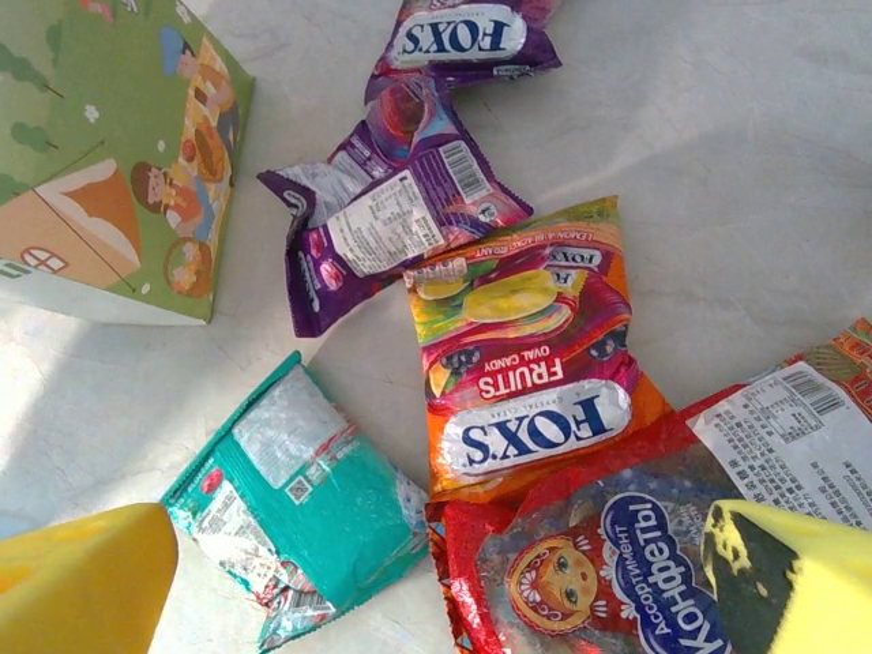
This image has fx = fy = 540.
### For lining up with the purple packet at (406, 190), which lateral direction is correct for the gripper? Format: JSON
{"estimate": "left"}

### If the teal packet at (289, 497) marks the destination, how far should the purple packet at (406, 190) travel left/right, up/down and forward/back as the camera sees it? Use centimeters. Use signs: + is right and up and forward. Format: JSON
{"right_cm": -6.5, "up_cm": -17.4, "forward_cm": -0.6}

